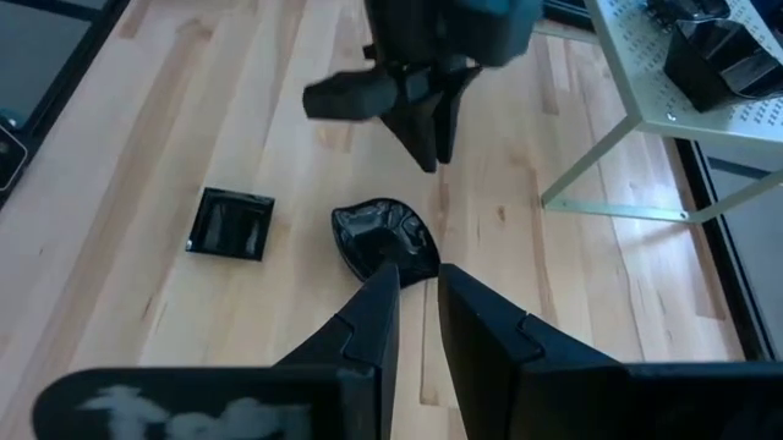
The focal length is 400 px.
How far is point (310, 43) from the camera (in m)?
0.481
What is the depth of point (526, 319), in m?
0.072
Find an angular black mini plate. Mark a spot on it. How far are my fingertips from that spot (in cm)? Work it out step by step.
Where the fingertips would meet: at (427, 285), depth ≈ 10.9 cm
Angular black mini plate: at (229, 230), depth ≈ 34.7 cm
Forward = object depth − fingertip depth = 34.7 − 10.9 = 23.8 cm
Right of the fingertips ≈ -15.0 cm
Down from the fingertips ≈ -0.7 cm
Straight-line distance = √(forward² + right² + down²) = √(23.8² + (-15.0)² + (-0.7)²) = 28.1 cm
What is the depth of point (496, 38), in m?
0.226
